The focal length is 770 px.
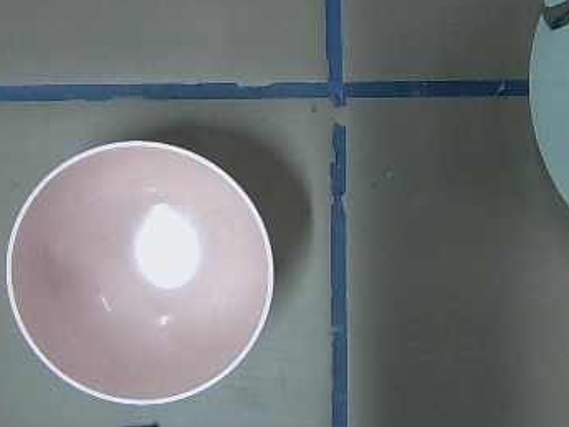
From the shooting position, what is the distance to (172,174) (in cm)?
46.8

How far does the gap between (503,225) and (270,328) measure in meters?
0.165

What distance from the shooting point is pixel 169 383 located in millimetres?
453

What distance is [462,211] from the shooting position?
1.599 feet

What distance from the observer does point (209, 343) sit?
0.470 m

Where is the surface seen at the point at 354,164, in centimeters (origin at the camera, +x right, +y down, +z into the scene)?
(4.5, -3.1, 48.8)

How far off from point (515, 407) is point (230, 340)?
19.6cm

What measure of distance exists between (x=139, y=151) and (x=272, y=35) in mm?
116

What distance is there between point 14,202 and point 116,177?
0.086 m

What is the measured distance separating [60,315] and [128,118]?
0.128m

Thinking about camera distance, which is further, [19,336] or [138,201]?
[19,336]

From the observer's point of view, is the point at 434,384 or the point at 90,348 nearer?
the point at 90,348

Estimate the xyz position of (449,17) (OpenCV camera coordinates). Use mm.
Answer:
(103, -123, 470)

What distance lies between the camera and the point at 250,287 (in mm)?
461

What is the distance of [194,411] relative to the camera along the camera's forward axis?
1.703 feet

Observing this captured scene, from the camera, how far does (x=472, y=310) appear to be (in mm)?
496

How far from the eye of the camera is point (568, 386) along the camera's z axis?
0.499 m

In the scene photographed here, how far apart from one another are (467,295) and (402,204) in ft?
0.239

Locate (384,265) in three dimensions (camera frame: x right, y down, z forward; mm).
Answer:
(65, 34, 496)

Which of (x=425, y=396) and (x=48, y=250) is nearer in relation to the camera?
(x=48, y=250)

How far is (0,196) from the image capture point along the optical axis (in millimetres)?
508
